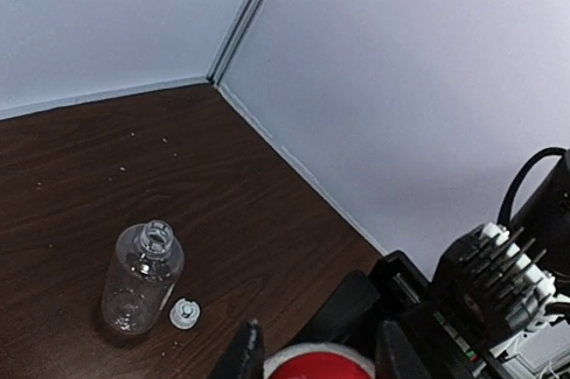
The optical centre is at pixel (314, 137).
Along the camera's axes (x forward, y left, z up), how many centimetres is the small bottle from the gripper's fingertips in x, in y, and in z? Make each value positive if it lies on that axis's positive side of the fingertips.
Answer:
(22.4, 15.0, -5.8)
